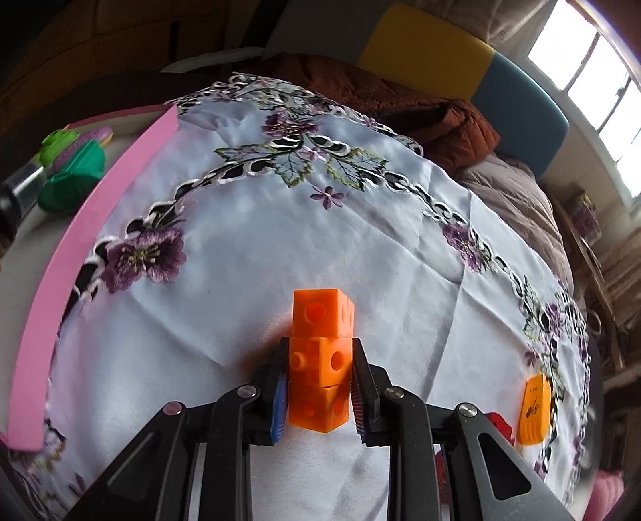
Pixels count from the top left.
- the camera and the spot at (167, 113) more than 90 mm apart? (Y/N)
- Y
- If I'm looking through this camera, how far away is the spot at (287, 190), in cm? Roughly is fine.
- 18 cm
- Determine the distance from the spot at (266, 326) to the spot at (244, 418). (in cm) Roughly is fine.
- 6 cm
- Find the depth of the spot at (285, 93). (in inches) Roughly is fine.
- 11 in
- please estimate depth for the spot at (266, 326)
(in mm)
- 129 mm
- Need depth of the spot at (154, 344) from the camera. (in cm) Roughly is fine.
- 10 cm
